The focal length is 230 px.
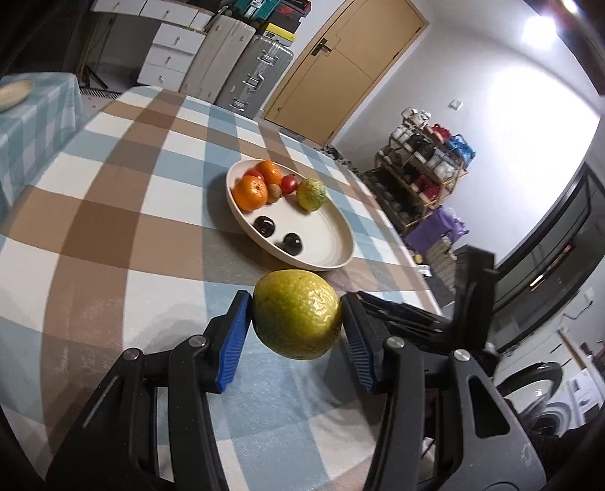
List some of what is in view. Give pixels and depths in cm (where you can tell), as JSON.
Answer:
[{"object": "bright ceiling light", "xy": [540, 27]}, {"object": "wooden door", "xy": [340, 64], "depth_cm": 196.0}, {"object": "wooden rack", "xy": [423, 159], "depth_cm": 153.5}]

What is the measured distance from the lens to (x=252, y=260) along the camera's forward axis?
238mm

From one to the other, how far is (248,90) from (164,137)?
154.7 cm

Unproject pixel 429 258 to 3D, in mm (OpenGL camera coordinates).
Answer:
(759, -127, -1168)

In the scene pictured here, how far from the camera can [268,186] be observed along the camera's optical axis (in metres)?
0.31

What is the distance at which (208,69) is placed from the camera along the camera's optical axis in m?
1.26

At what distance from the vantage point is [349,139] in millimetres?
2633

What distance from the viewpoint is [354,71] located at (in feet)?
6.78

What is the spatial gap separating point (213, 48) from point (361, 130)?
1.92 meters

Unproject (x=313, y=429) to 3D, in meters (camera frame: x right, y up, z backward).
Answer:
(0.014, -0.159, -0.141)

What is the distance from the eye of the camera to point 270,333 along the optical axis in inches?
3.90

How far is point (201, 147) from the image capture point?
32.5 centimetres

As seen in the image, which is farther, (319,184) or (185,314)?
(319,184)

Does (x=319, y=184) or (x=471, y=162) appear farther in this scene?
(x=471, y=162)

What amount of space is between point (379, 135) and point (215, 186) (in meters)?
2.47

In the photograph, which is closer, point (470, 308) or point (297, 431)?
point (297, 431)

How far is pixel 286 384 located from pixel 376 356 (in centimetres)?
13.0

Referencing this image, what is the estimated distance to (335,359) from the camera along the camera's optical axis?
20.8 centimetres
